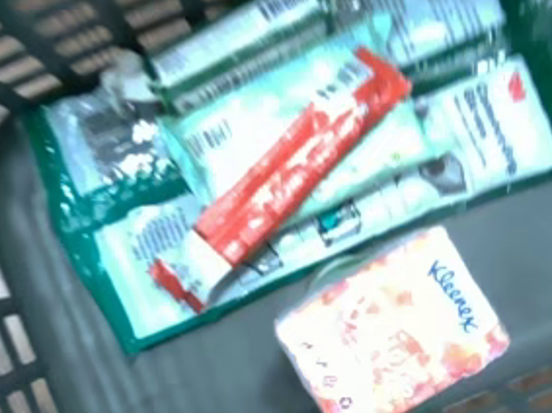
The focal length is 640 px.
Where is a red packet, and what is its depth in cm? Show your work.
Location: (367, 90)
Edge pixels: (171, 292), (389, 64)
Size in pixels = √((389 - 171)² + (292 - 64)²) = 315 px
Actual size ≈ 15.0 cm
Distance = focal length · actual size / size in pixels = 640 · 15.0 / 315 = 30.5 cm
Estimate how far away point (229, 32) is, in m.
0.30
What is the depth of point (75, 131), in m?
0.32
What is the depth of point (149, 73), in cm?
29.8
